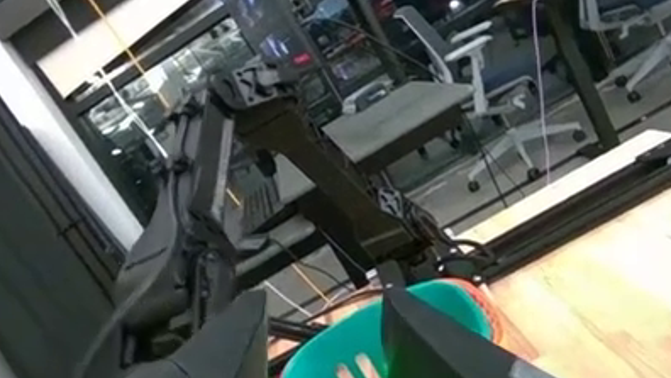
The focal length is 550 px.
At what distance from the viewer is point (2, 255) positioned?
2.885m

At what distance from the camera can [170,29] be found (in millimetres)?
3552

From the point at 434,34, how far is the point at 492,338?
9.644 feet

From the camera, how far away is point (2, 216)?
2978 mm

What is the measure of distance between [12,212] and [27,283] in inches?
17.34

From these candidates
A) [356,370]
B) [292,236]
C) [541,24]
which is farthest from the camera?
[541,24]

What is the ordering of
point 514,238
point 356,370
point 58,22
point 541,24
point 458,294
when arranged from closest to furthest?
1. point 458,294
2. point 356,370
3. point 514,238
4. point 541,24
5. point 58,22

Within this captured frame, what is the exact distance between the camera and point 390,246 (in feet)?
2.299

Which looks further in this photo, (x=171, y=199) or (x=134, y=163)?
(x=134, y=163)

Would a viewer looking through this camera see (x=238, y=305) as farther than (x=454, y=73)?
No

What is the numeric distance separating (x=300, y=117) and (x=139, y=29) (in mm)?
3373

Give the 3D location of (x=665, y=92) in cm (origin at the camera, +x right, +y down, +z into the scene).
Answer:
(178.8, -52.3, 321.3)

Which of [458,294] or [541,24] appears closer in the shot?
[458,294]

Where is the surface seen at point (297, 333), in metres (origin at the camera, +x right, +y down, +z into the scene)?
(-0.052, 0.193, 0.726)

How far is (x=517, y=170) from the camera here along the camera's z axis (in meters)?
3.245

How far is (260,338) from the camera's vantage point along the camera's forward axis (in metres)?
0.085

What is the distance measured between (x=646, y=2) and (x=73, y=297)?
11.682 feet

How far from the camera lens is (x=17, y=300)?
9.297 ft

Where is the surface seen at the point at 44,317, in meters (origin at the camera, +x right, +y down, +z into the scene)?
(-1.623, 0.717, 2.883)

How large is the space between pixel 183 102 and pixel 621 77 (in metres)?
3.668

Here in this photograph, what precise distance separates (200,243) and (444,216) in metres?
2.930

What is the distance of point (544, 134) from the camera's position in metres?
3.275

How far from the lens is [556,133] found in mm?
3298
